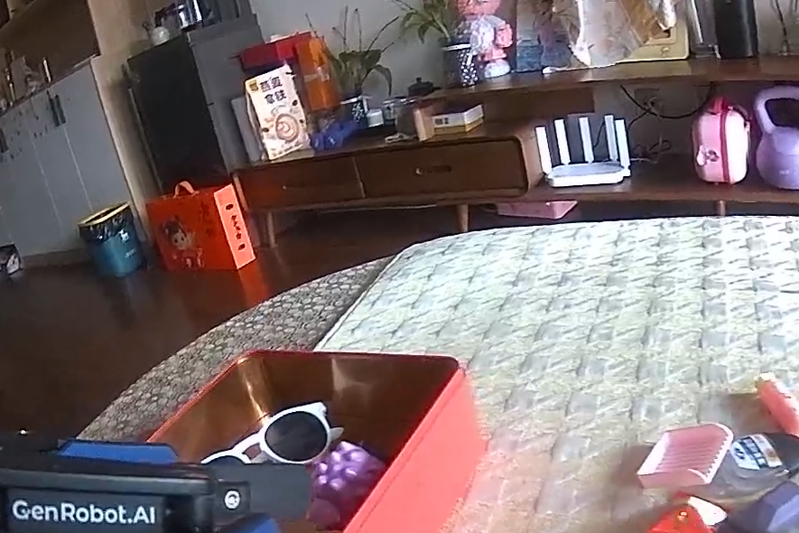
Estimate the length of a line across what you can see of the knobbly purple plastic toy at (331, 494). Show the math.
Actual size ≈ 4.6 cm
Edge pixels: (313, 520), (363, 449)
Size in the image = √((363 − 313)² + (520 − 449)²) = 87 px
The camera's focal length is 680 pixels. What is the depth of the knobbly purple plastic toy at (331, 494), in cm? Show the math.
Depth = focal length × actual size / size in the image = 680 × 4.6 / 87 = 36.0 cm
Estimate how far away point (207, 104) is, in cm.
213.7
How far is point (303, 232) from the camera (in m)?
2.449
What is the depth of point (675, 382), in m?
0.438
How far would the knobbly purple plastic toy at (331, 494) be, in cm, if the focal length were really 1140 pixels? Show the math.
Depth = focal length × actual size / size in the image = 1140 × 4.6 / 87 = 60.3 cm
